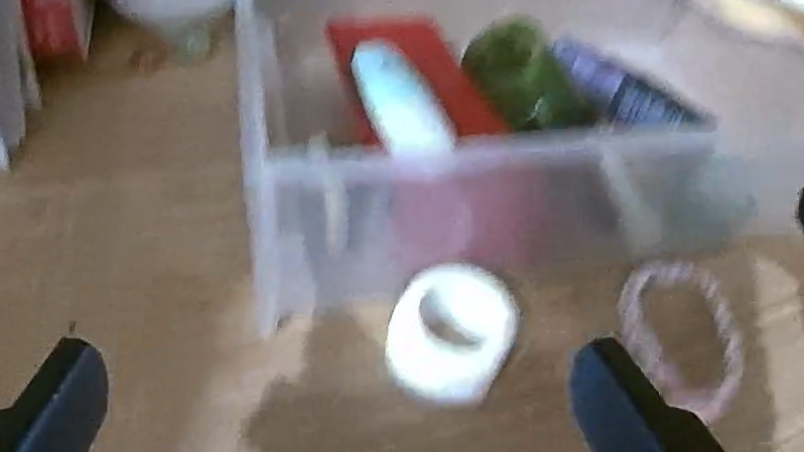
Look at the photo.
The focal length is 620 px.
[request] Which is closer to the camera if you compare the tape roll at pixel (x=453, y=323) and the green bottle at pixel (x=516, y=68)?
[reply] the tape roll
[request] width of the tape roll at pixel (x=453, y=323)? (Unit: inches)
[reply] about 1.5 inches
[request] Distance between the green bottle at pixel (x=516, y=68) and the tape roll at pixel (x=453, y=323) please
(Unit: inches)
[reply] about 4.5 inches
